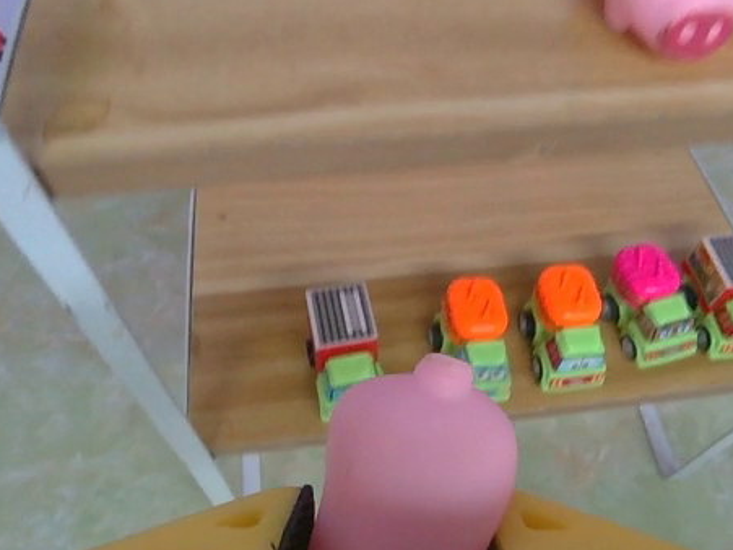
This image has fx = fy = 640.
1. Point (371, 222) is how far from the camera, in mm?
approx. 342 mm
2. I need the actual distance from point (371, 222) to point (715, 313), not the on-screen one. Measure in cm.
approx. 17.4 cm
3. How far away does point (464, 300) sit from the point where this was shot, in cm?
approx. 27.4 cm
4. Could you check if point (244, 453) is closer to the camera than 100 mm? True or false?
false
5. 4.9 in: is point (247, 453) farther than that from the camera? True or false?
true
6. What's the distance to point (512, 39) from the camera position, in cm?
approx. 15.4 cm
